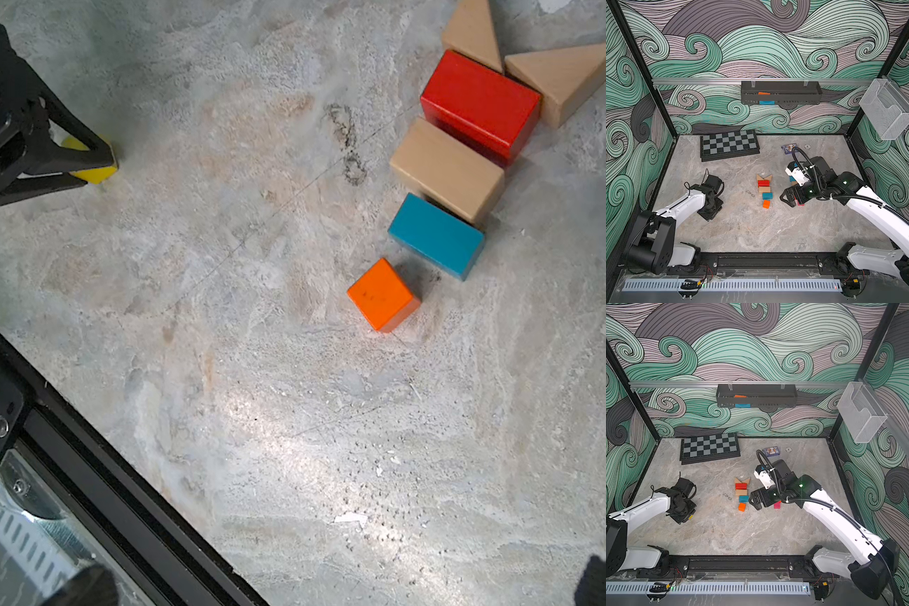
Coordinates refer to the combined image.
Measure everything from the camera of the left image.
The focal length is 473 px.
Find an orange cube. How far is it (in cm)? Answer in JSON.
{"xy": [382, 295], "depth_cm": 28.5}
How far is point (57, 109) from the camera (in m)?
0.315
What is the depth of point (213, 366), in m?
0.336
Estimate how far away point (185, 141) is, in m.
0.353
